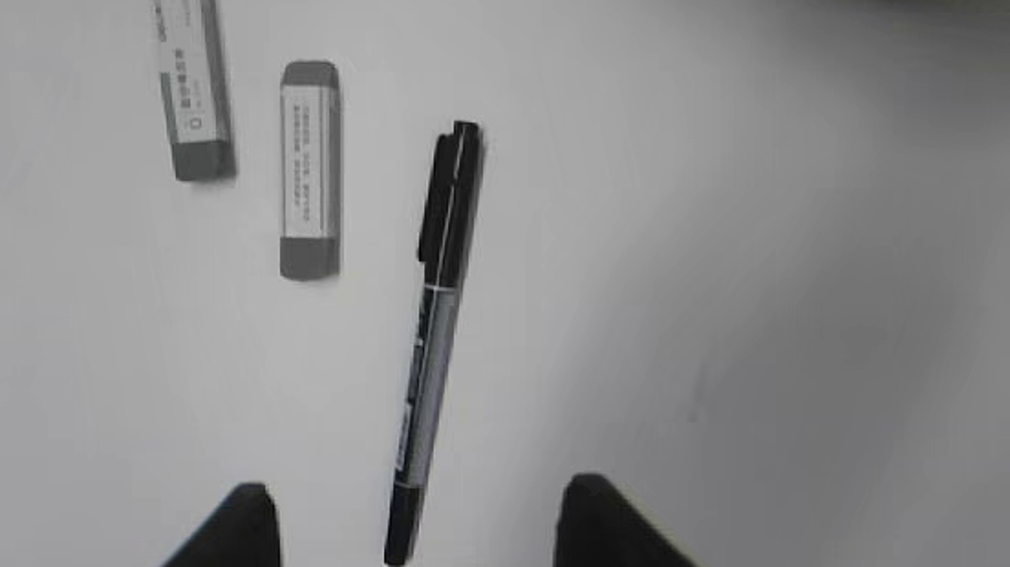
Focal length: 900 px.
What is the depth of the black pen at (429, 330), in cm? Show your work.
Real size ≈ 14.0 cm
Opposite edges: (394, 566), (461, 121)
Size in pixels = √((461 − 394)² + (566 − 121)²) = 450 px
Distance from the camera = focal length × real size ÷ size in pixels = 900 × 14.0 ÷ 450 = 28.0 cm
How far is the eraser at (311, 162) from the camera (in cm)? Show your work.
Real size ≈ 6.5 cm
Opposite edges: (311, 61), (311, 278)
Size in pixels = 278 − 61 = 217 px
Distance from the camera = focal length × real size ÷ size in pixels = 900 × 6.5 ÷ 217 = 27.0 cm
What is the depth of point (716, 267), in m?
0.27
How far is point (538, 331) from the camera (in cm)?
27.6
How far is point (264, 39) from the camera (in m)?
0.27
